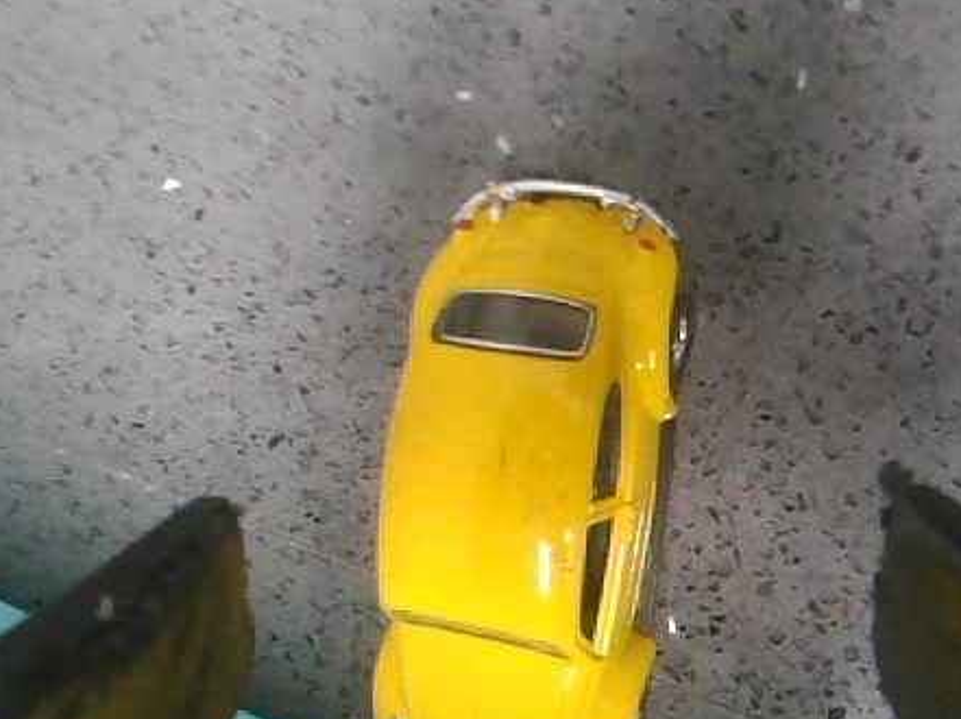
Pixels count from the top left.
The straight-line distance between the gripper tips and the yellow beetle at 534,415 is 41 mm.
